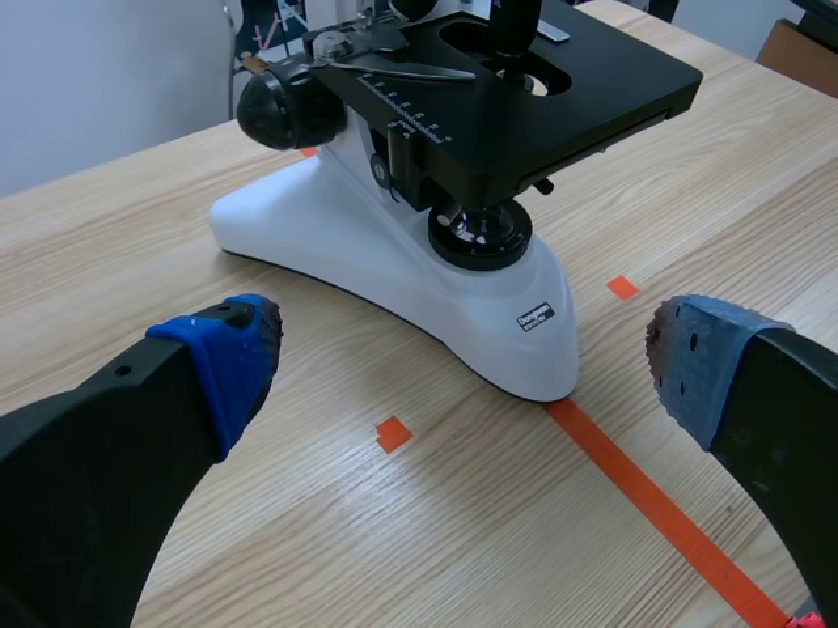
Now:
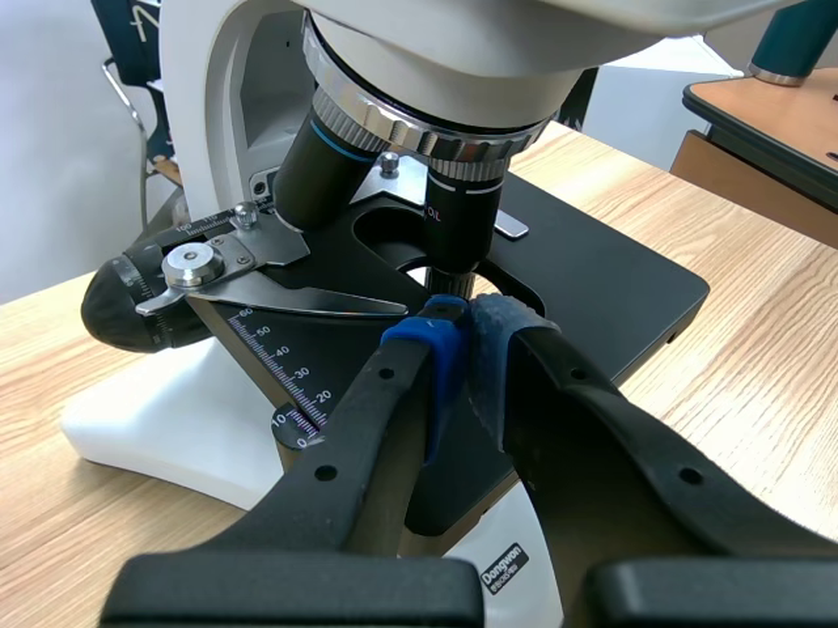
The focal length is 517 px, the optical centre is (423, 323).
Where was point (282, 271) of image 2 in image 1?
[390, 54]
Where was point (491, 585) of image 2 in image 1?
[524, 325]
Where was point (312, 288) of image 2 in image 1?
[411, 63]
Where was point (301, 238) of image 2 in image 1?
[402, 36]
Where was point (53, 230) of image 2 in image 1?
[153, 125]
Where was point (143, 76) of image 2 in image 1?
out of view
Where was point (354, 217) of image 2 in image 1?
[439, 26]
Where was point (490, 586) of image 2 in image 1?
[523, 326]
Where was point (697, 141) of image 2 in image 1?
[785, 31]
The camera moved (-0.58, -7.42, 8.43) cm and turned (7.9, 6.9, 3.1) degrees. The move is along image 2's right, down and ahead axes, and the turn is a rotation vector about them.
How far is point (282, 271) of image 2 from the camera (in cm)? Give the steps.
In image 1: (390, 54)
Lens distortion: small
With the camera's turn undone = (390, 54) rotated by (-7.9, -6.9, -3.1) degrees = (318, 139)
Disparity in y = 139 - 271 = -132 px
Pixels from centre = 139 - 323 = -184 px
Depth = (focal length * move down - pixels from centre * move ahead) / disparity = (517 * (-7.42) - (-184) * 8.43) / (-132) = (-3836.14 - (-1551.12)) / (-132) = -2285.02 / (-132) = 17.3 cm
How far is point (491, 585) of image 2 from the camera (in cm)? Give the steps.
In image 1: (524, 325)
Lens distortion: small
With the camera's turn undone = (524, 325) rotated by (-7.9, -6.9, -3.1) degrees = (463, 392)
Disparity in y = 392 - 585 = -193 px
Pixels from centre = 392 - 323 = 69 px
Depth = (focal length * move down - pixels from centre * move ahead) / disparity = (517 * (-7.42) - 69 * 8.43) / (-193) = (-3836.14 - 581.67) / (-193) = -4417.81 / (-193) = 22.9 cm
